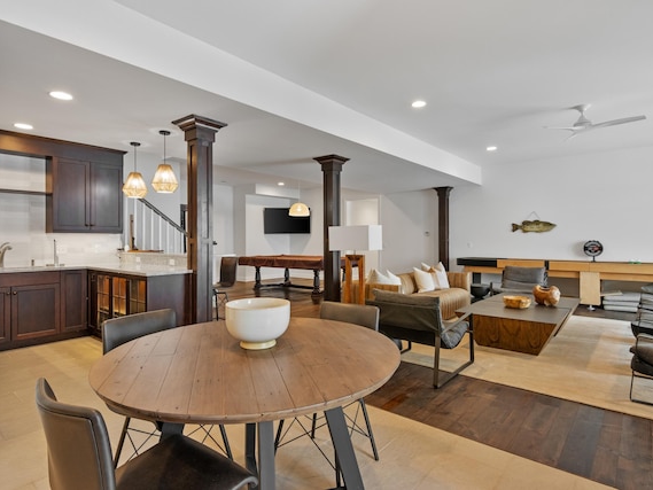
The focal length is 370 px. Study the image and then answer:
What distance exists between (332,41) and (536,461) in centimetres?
305

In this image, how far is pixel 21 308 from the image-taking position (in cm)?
417

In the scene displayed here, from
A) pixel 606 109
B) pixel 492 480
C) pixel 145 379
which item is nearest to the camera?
pixel 145 379

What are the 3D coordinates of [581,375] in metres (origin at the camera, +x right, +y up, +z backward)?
(2.26, -1.16, -3.30)

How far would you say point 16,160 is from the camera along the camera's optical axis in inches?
182

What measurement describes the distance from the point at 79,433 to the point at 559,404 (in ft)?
9.93

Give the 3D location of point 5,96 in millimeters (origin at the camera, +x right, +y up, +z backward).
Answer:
(-2775, 1279, -3254)

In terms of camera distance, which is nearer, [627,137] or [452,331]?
[452,331]

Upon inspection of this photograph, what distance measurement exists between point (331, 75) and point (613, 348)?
13.7ft

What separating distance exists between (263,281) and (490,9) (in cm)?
861

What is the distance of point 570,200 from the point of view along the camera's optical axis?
693cm

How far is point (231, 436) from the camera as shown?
231 cm

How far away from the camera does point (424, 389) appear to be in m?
3.01

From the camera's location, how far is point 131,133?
14.2ft

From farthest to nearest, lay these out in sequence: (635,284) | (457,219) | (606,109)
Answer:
(457,219)
(635,284)
(606,109)

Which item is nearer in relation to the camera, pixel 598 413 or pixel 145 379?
pixel 145 379

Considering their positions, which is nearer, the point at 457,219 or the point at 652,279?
the point at 652,279

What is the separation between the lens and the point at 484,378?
3267mm

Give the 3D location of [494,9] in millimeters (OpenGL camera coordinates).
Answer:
(1115, 1566, -2482)

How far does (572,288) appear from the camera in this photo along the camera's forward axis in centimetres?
722

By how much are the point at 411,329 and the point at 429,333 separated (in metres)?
0.16

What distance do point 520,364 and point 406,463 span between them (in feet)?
7.05

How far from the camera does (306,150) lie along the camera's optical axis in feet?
16.1
